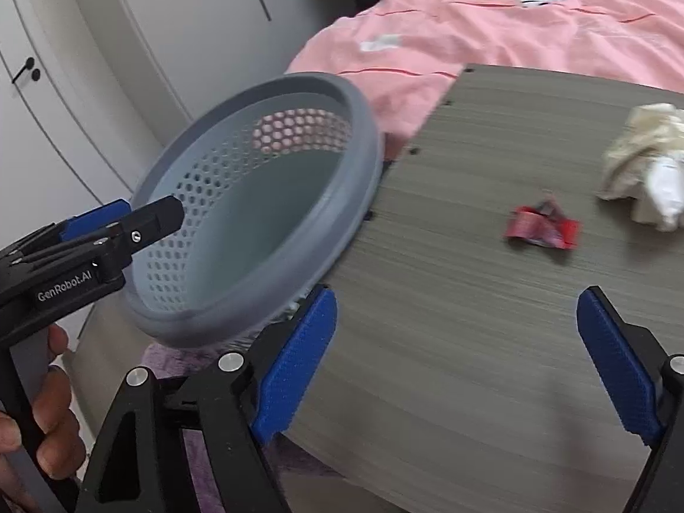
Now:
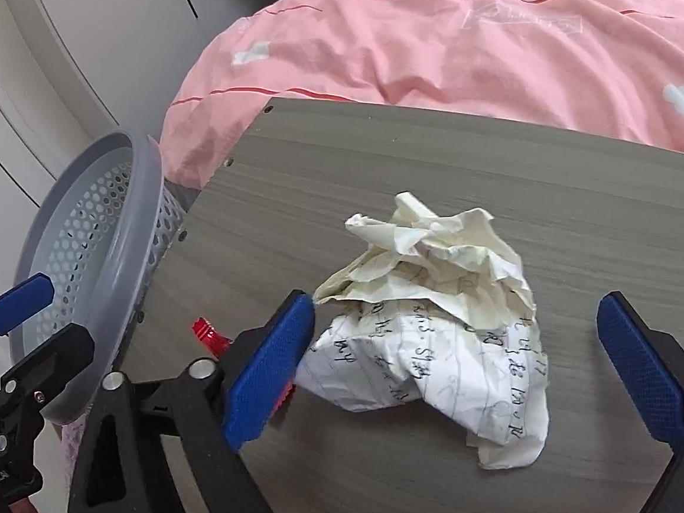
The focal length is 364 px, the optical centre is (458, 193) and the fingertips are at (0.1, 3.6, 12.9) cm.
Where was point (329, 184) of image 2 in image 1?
[543, 113]
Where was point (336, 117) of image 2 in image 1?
[534, 76]
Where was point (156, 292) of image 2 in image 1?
[391, 195]
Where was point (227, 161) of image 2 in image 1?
[444, 102]
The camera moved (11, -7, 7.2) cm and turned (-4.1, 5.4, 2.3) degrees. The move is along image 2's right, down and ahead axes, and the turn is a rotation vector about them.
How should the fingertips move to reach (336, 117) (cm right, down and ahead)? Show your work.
In image 1: (534, 76)
Lens distortion: too large to triangulate
Depth ≈ 20.5 cm
Right of the camera ≈ -7.3 cm
Down from the camera ≈ -4.5 cm
Offset = (right, down, depth) − fingertips = (-7.3, -4.5, 20.5) − (0.1, 3.6, 12.9) = (-7.4, -8.1, 7.6) cm
Between the fingers? no
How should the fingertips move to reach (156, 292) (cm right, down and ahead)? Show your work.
In image 1: (391, 195)
Lens distortion: too large to triangulate
Depth ≈ 15.0 cm
Right of the camera ≈ -17.5 cm
Down from the camera ≈ 5.7 cm
Offset = (right, down, depth) − fingertips = (-17.5, 5.7, 15.0) − (0.1, 3.6, 12.9) = (-17.6, 2.1, 2.1) cm
Between the fingers? no
